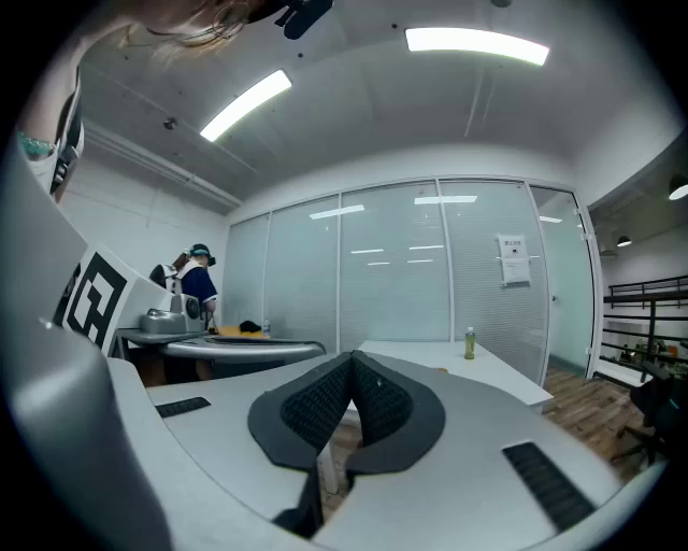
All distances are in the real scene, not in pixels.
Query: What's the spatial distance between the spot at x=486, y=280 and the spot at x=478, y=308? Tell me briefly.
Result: approx 0.27 m
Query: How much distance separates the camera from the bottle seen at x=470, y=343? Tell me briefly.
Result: 0.85 m.
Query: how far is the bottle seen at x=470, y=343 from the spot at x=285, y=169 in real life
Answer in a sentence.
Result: They're about 3.04 m apart.
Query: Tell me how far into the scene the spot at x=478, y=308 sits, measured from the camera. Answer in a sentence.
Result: It's roughly 1.23 m from the lens.
